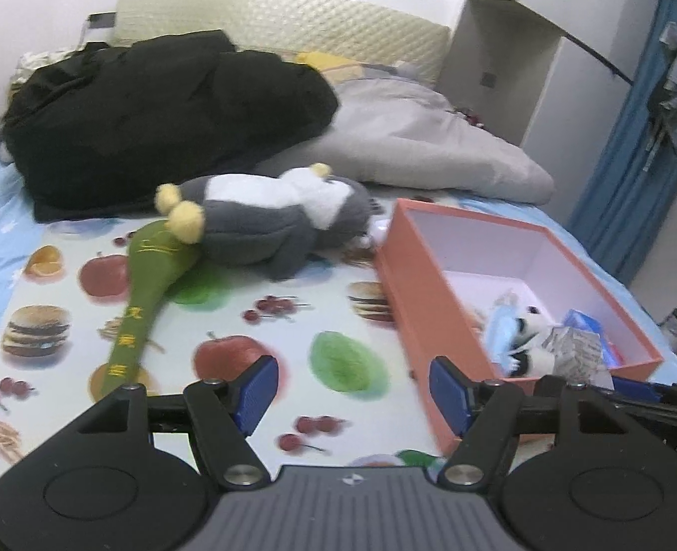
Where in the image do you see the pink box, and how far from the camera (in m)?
(415, 308), 0.442 m

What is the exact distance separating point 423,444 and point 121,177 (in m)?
0.57

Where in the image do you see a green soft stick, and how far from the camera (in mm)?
(148, 293), 381 mm

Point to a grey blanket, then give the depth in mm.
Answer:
(420, 143), 803 mm

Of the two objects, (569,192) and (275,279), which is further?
(569,192)

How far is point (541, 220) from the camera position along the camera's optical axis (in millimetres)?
978

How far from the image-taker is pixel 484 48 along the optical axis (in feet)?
5.95

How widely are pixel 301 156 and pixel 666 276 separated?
2310 mm

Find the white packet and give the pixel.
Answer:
(574, 350)

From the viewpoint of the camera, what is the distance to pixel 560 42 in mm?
1414

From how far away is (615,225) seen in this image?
6.061 ft

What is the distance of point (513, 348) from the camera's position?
0.44 metres

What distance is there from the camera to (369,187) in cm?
83.2

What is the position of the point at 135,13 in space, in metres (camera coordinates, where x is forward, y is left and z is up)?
(1.335, 1.053, 1.324)

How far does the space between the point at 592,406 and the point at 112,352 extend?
37.2 cm

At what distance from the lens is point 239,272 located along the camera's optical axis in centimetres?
50.0

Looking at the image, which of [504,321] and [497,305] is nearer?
[504,321]

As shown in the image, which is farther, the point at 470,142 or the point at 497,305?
the point at 470,142

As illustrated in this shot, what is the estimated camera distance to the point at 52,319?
34.5 centimetres

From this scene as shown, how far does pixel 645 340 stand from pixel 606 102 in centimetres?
211.8

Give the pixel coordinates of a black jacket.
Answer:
(156, 118)

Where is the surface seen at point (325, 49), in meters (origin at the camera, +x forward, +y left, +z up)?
(1.686, 0.080, 1.169)
